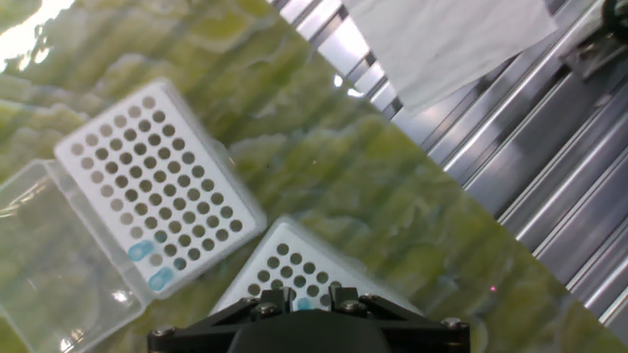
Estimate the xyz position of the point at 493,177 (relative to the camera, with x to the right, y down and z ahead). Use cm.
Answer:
(13.8, 0.4, 34.9)

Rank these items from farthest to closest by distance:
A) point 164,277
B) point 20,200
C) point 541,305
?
point 541,305
point 20,200
point 164,277

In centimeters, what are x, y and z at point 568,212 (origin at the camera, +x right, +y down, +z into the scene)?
(20.0, 3.2, 35.3)

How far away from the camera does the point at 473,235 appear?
0.346 metres

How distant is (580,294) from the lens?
353 millimetres

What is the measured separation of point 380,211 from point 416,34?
139 mm

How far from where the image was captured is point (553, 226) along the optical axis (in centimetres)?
35.2

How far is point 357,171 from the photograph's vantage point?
33.9 centimetres

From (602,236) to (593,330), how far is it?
0.075 meters

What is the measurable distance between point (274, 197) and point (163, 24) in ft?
0.501

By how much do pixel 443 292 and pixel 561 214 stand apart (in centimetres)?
11.4

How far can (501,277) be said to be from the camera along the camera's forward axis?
13.69 inches

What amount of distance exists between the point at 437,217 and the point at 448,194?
2.0 cm

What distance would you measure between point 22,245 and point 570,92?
0.432m

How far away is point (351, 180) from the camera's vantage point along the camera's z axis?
339 mm

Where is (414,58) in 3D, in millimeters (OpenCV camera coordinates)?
(75, -88, 343)

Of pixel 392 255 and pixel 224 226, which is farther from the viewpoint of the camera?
pixel 392 255

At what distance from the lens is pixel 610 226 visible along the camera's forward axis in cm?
35.6

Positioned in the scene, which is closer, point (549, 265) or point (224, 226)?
point (224, 226)

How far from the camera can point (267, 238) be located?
0.937ft

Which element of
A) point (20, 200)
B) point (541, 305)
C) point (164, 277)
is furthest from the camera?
point (541, 305)

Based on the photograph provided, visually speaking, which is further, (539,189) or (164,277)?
(539,189)

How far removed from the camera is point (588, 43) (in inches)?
13.76
